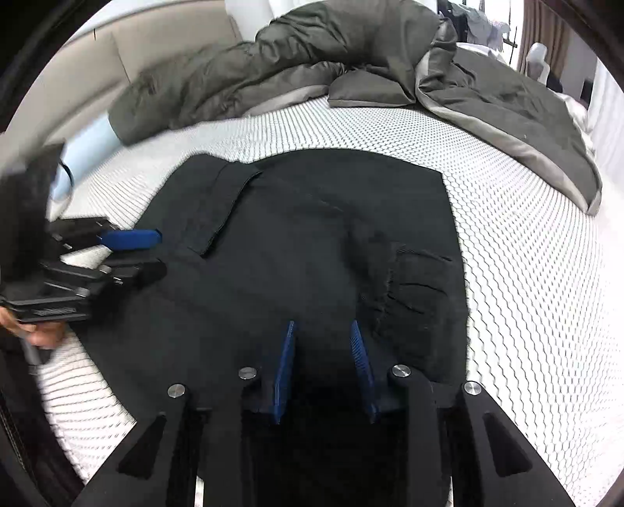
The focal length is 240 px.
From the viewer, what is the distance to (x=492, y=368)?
112mm

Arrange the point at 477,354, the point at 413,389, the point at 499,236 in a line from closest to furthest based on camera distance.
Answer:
1. the point at 413,389
2. the point at 477,354
3. the point at 499,236

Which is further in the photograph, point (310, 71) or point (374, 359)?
point (310, 71)

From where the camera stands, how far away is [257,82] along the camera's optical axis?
45.0 cm

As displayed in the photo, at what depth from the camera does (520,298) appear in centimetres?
14.0

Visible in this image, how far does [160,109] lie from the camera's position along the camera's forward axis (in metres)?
0.448

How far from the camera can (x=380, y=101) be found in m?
0.418

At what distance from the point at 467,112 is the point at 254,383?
0.541 meters

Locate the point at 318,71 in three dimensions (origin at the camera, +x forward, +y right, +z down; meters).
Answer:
(0.467, 0.005, -0.501)

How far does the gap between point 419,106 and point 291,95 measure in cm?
30.8

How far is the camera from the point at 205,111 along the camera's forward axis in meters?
0.467

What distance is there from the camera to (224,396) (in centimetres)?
6.5

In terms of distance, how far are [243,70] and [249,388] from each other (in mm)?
655

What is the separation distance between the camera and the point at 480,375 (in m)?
0.111

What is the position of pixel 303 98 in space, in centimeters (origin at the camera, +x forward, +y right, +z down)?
(48.1, -3.2, -40.8)

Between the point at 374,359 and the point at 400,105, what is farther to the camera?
the point at 400,105

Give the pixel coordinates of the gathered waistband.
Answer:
(413, 288)

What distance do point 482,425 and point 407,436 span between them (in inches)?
1.00
